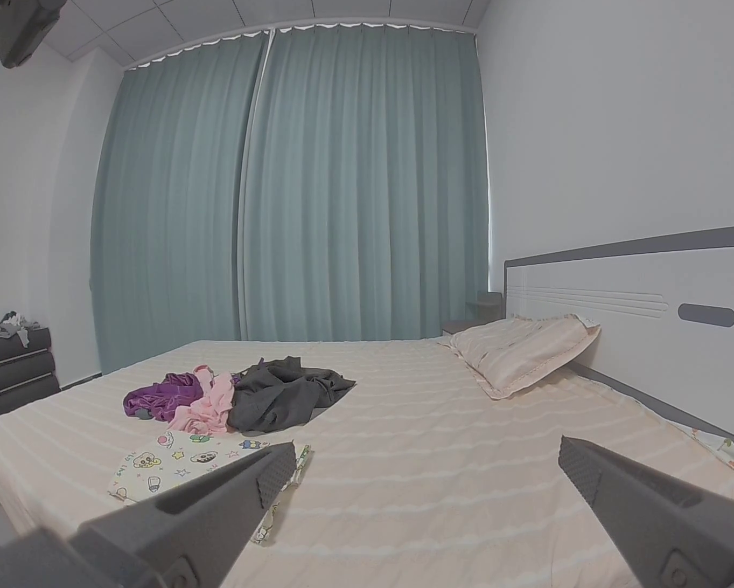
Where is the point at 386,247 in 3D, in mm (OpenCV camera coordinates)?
(132, -315, 1892)

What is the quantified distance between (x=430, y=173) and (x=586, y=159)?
119.6 centimetres

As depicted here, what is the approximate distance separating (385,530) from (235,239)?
6.754 ft

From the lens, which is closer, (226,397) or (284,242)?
(226,397)

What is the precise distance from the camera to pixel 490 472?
1.316ft

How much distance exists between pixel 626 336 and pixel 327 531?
0.868 metres

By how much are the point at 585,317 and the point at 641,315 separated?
0.821ft

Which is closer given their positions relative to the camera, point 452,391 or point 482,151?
point 452,391

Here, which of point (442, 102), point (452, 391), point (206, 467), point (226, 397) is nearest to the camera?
point (206, 467)

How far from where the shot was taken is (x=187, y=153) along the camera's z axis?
1918 mm

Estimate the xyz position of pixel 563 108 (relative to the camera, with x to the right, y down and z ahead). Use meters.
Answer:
(0.785, -0.806, 0.861)

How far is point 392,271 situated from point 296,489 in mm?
1596

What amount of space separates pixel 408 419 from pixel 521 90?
1740mm

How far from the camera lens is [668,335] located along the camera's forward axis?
42.7 cm

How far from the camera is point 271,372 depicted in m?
0.784

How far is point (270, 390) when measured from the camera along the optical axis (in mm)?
660

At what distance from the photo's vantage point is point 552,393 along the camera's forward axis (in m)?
0.673

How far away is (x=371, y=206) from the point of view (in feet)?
6.181

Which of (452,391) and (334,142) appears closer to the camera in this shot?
(452,391)

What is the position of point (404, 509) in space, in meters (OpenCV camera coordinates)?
(0.044, 0.322, 0.349)

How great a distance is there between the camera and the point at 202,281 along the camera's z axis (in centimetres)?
196.4

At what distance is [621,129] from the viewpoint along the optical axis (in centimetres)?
56.4

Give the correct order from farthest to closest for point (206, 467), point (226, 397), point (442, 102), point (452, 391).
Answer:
point (442, 102) → point (452, 391) → point (226, 397) → point (206, 467)
